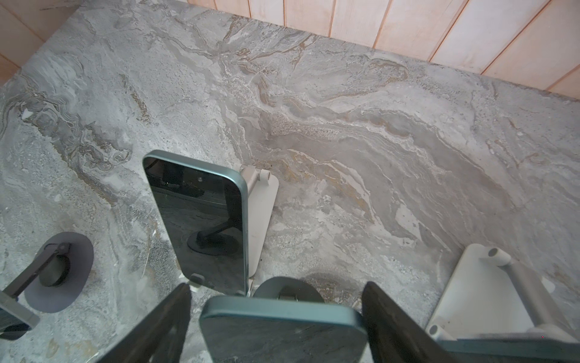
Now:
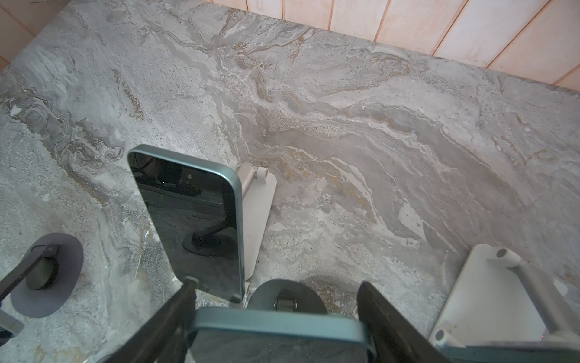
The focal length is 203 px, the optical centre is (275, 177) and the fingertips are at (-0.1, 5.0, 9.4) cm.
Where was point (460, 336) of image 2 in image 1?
[453, 330]
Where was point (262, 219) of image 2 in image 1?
[265, 219]
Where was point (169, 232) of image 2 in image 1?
[174, 232]
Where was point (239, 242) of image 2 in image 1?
[245, 240]
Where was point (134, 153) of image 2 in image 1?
[148, 158]
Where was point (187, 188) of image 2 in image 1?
[190, 189]
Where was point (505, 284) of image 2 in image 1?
[496, 282]
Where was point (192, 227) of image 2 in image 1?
[196, 226]
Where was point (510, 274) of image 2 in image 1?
[501, 272]
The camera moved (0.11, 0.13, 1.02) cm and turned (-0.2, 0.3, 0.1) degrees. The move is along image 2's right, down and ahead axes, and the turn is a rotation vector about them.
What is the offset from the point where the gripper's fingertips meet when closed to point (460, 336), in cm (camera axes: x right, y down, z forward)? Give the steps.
Match in image 1: (453, 330)
Lens distortion: small
With the camera's turn undone = (453, 330) rotated by (0.2, -0.3, -0.1) degrees = (451, 328)
Disparity in x = 451 - 460 = -9 px, too small to triangulate
Depth ≈ 17.1 cm
Right of the camera ≈ 15.7 cm
Down from the camera ≈ 12.5 cm
From the fingertips = (right, down, depth) - fingertips = (15.7, 12.5, 17.1) - (-0.1, 5.0, 9.4) = (15.8, 7.5, 7.7) cm
Between the fingers? no
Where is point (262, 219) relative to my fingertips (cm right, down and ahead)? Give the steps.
Match in image 1: (265, 219)
Lens distortion: small
With the camera's turn undone = (265, 219) rotated by (0.2, -0.3, -0.1) degrees = (264, 218)
Disparity in x = 264 - 262 = 2 px, too small to triangulate
Depth ≈ 22.1 cm
Right of the camera ≈ -1.4 cm
Down from the camera ≈ 4.3 cm
From the fingertips = (right, down, depth) - fingertips = (-1.4, 4.3, 22.1) - (-0.1, 5.0, 9.4) = (-1.3, -0.7, 12.7) cm
Between the fingers? no
